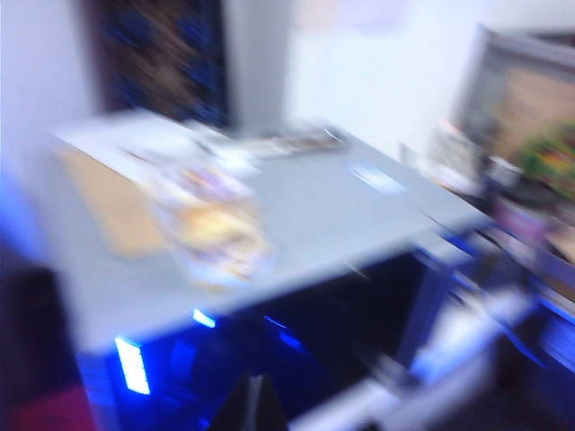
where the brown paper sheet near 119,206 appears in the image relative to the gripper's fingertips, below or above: Above.
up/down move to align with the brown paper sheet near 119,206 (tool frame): Down: 110 mm.
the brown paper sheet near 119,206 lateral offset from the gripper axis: Left: 170 mm.
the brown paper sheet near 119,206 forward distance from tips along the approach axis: 298 mm.
